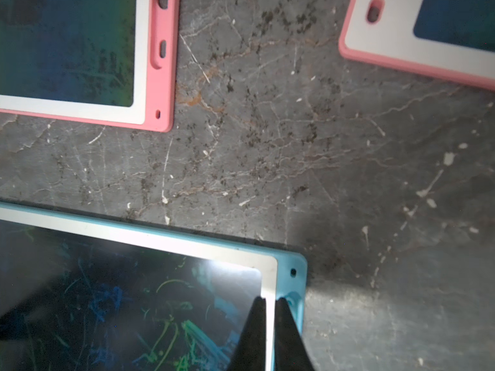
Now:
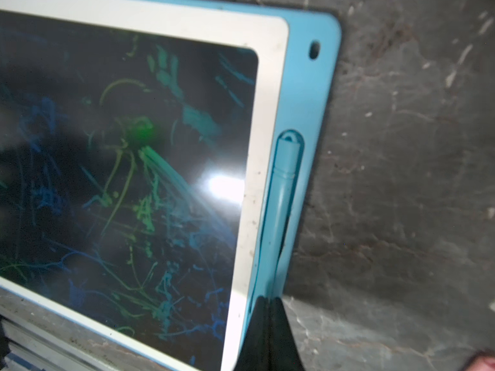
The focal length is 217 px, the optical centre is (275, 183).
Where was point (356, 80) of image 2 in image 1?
[320, 282]
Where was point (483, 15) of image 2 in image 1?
[380, 254]
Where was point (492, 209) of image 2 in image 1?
[420, 358]
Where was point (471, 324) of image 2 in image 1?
out of view
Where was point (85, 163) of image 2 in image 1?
[139, 331]
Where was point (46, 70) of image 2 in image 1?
[120, 271]
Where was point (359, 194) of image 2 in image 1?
[335, 349]
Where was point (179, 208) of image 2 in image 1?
[210, 364]
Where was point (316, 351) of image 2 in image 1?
out of view
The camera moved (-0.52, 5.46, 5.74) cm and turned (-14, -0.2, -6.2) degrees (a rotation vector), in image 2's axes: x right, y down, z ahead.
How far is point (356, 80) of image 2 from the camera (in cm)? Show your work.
In image 1: (320, 282)
Lens distortion: small, but non-square pixels can throw off triangulation
Depth by eye ≈ 7.0 cm
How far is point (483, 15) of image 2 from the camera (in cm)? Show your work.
In image 1: (380, 254)
Lens distortion: small, but non-square pixels can throw off triangulation
Depth by eye ≈ 5.9 cm
